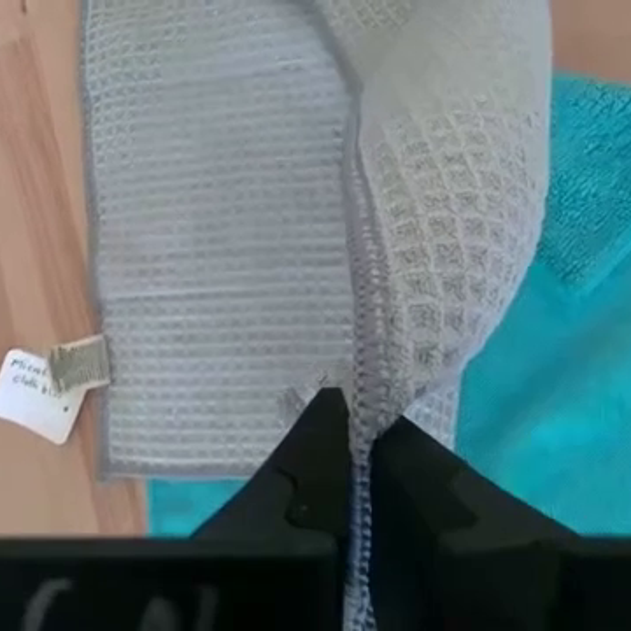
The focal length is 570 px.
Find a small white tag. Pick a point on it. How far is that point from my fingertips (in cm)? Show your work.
Where the fingertips would meet: pixel (356, 412), depth ≈ 10.9 cm
Small white tag: pixel (28, 404), depth ≈ 29.0 cm
Ahead = object depth - fingertip depth = 29.0 - 10.9 = 18.1 cm
Right of the fingertips ≈ -14.9 cm
Down from the fingertips ≈ 2.7 cm
Distance = √(ahead² + right² + down²) = √(18.1² + (-14.9)² + 2.7²) = 23.6 cm
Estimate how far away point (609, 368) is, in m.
0.24
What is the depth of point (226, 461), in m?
0.26
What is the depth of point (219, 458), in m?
0.26
